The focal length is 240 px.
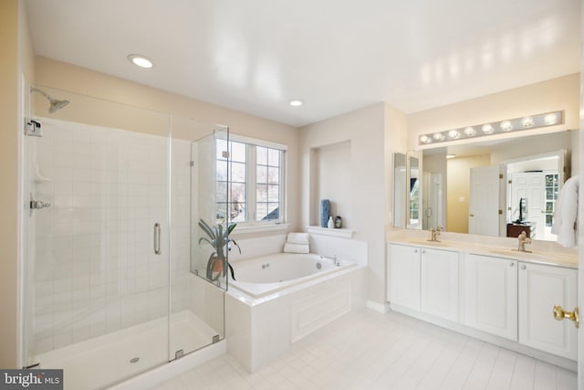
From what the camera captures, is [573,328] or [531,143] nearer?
[573,328]

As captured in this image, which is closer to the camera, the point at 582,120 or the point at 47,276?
the point at 582,120

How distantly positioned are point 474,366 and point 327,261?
1699mm

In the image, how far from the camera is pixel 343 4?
1443 mm

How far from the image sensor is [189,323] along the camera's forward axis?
2379mm

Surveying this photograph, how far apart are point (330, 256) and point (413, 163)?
169 centimetres

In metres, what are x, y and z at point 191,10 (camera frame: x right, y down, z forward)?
(-0.62, -1.14, 1.50)

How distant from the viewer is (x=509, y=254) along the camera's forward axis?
7.23 feet

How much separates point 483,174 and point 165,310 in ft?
12.1

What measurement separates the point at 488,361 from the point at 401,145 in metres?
2.34

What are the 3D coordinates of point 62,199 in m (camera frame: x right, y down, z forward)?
(-1.93, 0.04, 2.04)

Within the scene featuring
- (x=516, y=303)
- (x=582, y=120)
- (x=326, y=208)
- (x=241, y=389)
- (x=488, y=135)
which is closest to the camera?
(x=582, y=120)

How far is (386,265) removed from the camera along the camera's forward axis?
2.94 m

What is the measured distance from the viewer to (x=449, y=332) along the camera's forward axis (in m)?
2.47

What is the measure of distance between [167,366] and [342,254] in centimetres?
226

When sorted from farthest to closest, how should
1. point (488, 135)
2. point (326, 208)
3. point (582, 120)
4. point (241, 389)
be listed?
1. point (326, 208)
2. point (488, 135)
3. point (241, 389)
4. point (582, 120)

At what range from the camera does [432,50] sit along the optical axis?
1893mm

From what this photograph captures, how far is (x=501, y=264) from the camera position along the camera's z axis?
2180mm

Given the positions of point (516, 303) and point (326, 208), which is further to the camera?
point (326, 208)

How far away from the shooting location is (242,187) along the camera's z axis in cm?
340

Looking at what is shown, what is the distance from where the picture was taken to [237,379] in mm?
1843

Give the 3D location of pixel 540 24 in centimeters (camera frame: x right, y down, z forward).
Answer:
(162, -111, 159)

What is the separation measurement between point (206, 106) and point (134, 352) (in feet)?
8.51
